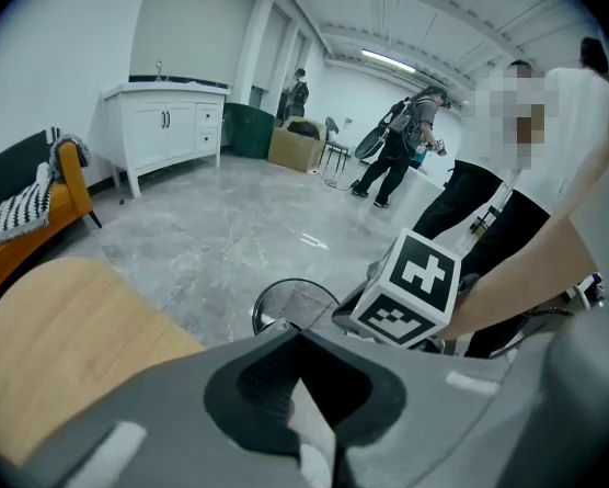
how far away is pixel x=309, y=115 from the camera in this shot 153.2 inches.
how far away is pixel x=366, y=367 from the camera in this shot 2.3 inches.
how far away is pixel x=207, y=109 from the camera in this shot 44.5 inches.
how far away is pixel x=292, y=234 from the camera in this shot 42.3 inches.
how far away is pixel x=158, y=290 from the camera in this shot 21.1 inches.
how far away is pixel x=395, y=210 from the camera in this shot 70.9 inches.
